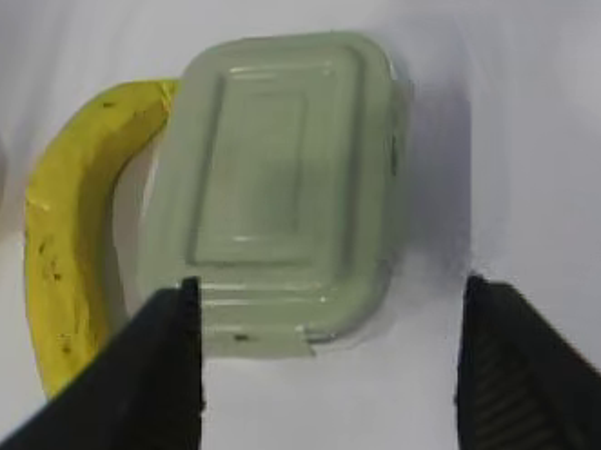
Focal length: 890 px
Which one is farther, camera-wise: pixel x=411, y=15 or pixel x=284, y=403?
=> Farther: pixel x=411, y=15
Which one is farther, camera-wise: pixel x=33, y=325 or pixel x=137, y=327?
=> Farther: pixel x=33, y=325
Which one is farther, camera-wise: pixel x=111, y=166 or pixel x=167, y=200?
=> Farther: pixel x=111, y=166
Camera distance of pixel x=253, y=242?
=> I'd say 36.6 cm.
